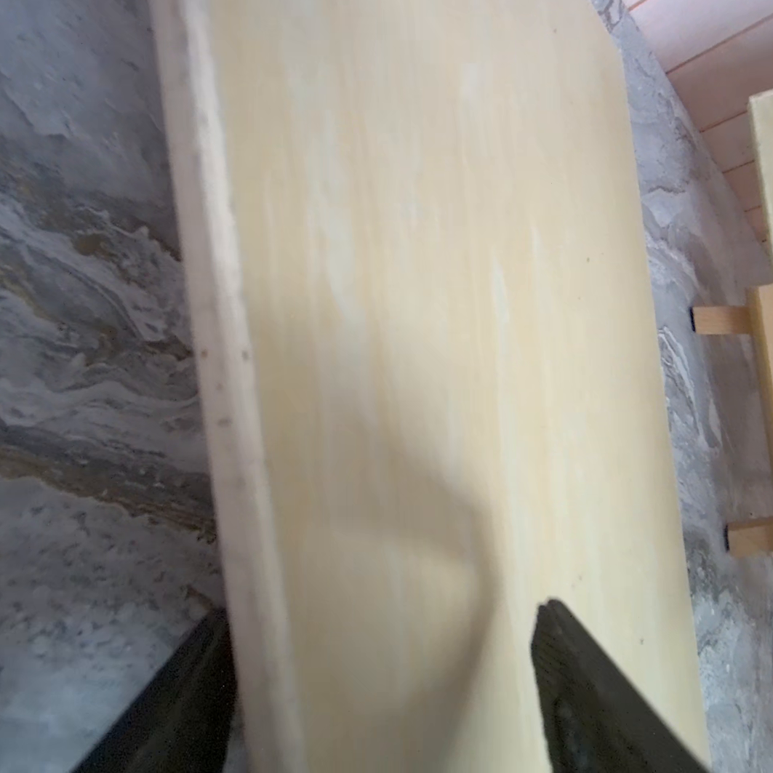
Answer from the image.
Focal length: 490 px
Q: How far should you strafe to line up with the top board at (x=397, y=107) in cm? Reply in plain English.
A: From here, 0.2 cm right.
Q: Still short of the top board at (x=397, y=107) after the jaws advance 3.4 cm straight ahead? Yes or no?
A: yes
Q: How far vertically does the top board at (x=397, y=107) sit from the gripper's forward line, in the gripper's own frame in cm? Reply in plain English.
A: You need 8.3 cm up.
